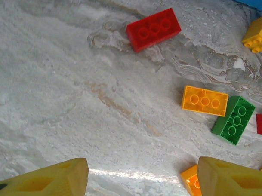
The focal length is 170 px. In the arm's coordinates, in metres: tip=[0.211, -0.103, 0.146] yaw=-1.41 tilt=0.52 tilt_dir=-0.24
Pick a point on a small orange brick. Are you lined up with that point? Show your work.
Small orange brick: at (191, 181)
Spot straight below the gripper: (120, 132)
Offset right in the image ≈ 0.093 m
Offset up in the image ≈ -0.065 m
Image right, in the arm's axes = (cos(yaw), sin(yaw)) = (cos(-1.41), sin(-1.41)) = (0.160, -0.987)
Image up, in the arm's axes = (-sin(yaw), cos(yaw)) = (0.987, 0.160)
Move = offset right * image right + offset up * image up = 0.093 * (0.160, -0.987) + (-0.065) * (0.987, 0.160) = (-0.049, -0.102) m
Target = tip + move = (0.211, -0.103) + (-0.049, -0.102) = (0.162, -0.205) m
Distance to move = sqrt((-0.049)^2 + (-0.102)^2) = 0.113 m
Lined up (within 0.02 m)? 0.113 >= 0.02, so no
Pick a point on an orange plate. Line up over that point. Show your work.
Orange plate: at (205, 101)
Spot straight below the gripper: (120, 132)
Offset right in the image ≈ 0.113 m
Offset up in the image ≈ 0.041 m
Image right, in the arm's axes = (cos(yaw), sin(yaw)) = (cos(-1.41), sin(-1.41)) = (0.160, -0.987)
Image up, in the arm's axes = (-sin(yaw), cos(yaw)) = (0.987, 0.160)
Move = offset right * image right + offset up * image up = 0.113 * (0.160, -0.987) + 0.041 * (0.987, 0.160) = (0.059, -0.105) m
Target = tip + move = (0.211, -0.103) + (0.059, -0.105) = (0.270, -0.208) m
Distance to move = sqrt(0.059^2 + (-0.105)^2) = 0.120 m
Lined up before moving (within 0.02 m)? 0.120 >= 0.02, so no
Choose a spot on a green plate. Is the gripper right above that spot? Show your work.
Green plate: at (233, 121)
Spot straight below the gripper: (120, 132)
Offset right in the image ≈ 0.155 m
Offset up in the image ≈ 0.014 m
Image right, in the arm's axes = (cos(yaw), sin(yaw)) = (cos(-1.41), sin(-1.41)) = (0.160, -0.987)
Image up, in the arm's axes = (-sin(yaw), cos(yaw)) = (0.987, 0.160)
Move = offset right * image right + offset up * image up = 0.155 * (0.160, -0.987) + 0.014 * (0.987, 0.160) = (0.039, -0.151) m
Target = tip + move = (0.211, -0.103) + (0.039, -0.151) = (0.250, -0.254) m
Distance to move = sqrt(0.039^2 + (-0.151)^2) = 0.156 m
Lined up (within 0.02 m)? 0.156 >= 0.02, so no
